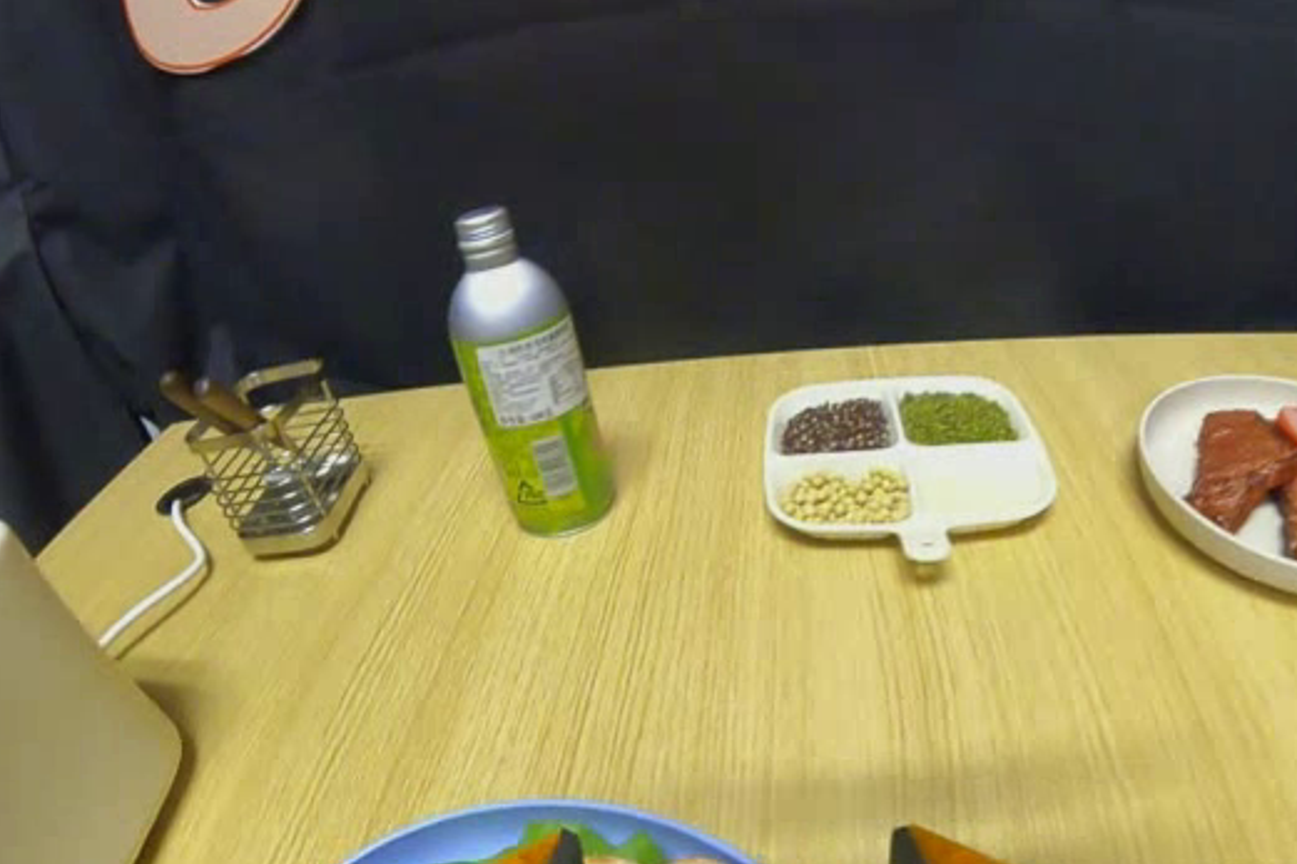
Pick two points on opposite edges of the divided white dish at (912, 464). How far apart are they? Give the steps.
Actual span ≈ 16.3 cm
Edges: (765, 475), (1054, 465)
Span in the image = √((1054 − 765)² + (475 − 465)²) = 289 px
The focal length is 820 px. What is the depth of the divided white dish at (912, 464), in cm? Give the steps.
Depth = focal length × actual span / span in the image = 820 × 16.3 / 289 = 46.2 cm
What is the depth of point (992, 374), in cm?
55.3
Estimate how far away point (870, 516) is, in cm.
41.1
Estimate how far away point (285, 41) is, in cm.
53.4
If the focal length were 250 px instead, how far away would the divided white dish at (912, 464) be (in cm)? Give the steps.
Depth = focal length × actual span / span in the image = 250 × 16.3 / 289 = 14.1 cm
